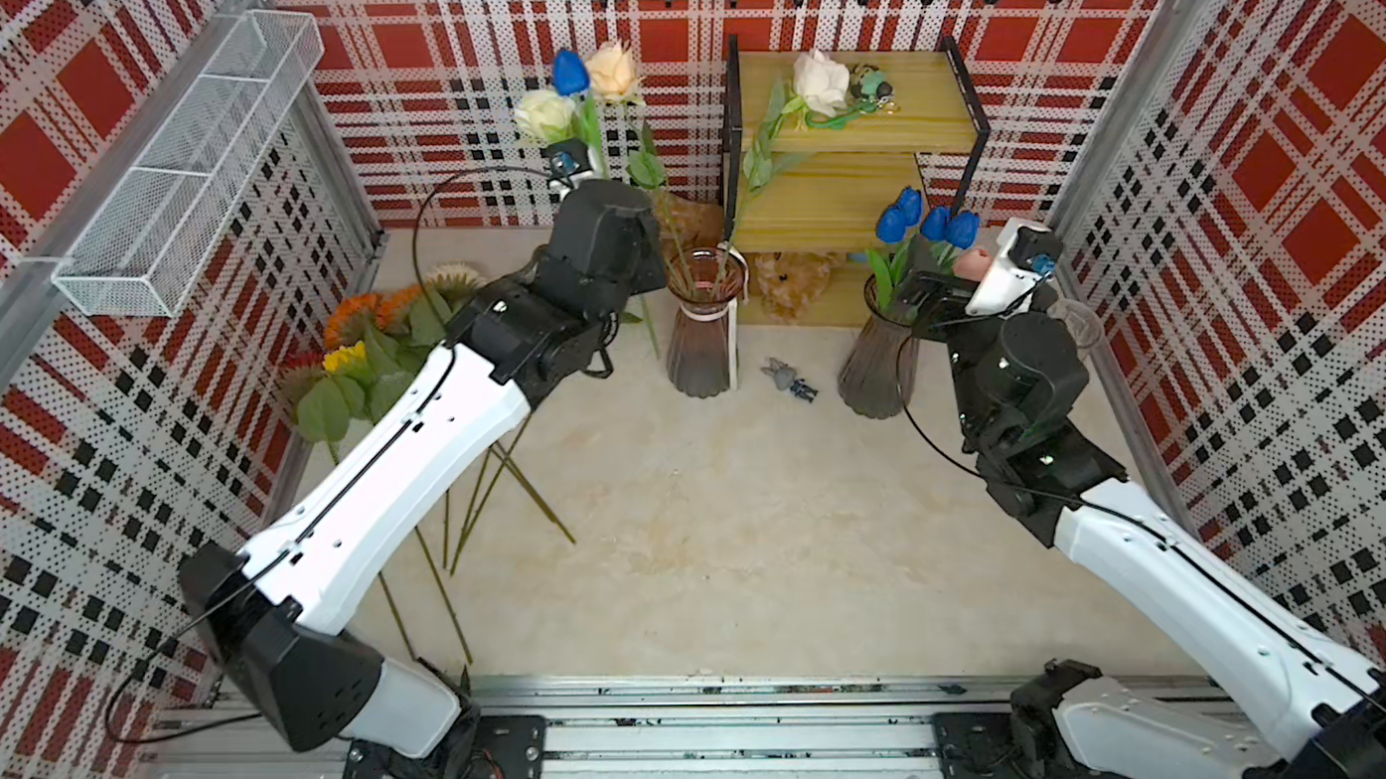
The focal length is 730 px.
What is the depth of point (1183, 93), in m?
0.974
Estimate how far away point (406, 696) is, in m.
0.570
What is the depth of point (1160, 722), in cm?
55.8
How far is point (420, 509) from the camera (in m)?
0.460
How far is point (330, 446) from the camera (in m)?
0.978
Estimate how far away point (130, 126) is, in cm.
74.6
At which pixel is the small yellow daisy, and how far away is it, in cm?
(328, 364), 100.8 cm
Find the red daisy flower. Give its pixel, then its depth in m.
(296, 372), 1.008 m
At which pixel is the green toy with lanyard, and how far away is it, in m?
(869, 91), 0.895 m
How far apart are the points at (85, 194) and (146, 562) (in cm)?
38.5
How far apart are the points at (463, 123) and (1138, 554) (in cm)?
101.1
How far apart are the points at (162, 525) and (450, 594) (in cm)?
31.6
